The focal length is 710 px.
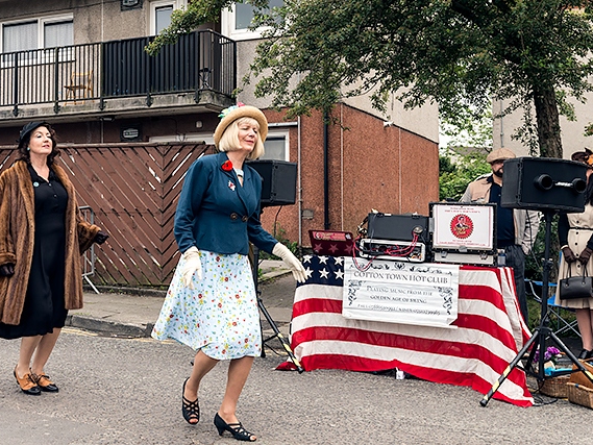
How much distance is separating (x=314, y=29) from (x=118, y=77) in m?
8.48

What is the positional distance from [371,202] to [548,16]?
9.37m

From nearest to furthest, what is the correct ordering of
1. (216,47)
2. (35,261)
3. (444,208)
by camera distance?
1. (35,261)
2. (444,208)
3. (216,47)

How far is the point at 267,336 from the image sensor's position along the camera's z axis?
790 cm

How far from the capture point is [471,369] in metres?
6.15

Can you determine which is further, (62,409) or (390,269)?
(390,269)

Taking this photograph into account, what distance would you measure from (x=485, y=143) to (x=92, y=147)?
1279 inches

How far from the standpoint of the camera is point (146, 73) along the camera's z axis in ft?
52.1

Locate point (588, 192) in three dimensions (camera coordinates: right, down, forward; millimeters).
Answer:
(2782, -288, 6848)

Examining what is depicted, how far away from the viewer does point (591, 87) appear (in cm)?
952

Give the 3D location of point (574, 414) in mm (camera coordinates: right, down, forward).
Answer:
(2105, 1451, 5432)

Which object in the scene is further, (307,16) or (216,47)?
(216,47)

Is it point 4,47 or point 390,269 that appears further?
point 4,47

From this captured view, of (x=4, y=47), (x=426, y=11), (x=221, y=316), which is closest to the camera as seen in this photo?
(x=221, y=316)

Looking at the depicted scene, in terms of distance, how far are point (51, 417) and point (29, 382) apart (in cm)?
69

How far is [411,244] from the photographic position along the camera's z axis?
6.47 metres

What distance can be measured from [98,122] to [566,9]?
12.0 m

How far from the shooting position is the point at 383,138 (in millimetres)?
18095

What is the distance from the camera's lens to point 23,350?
553 centimetres

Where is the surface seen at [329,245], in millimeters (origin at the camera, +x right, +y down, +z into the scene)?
(322, 222, 6911)

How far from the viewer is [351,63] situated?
9222 mm

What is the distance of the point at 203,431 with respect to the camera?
4.65m

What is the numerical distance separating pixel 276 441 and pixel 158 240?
6555mm
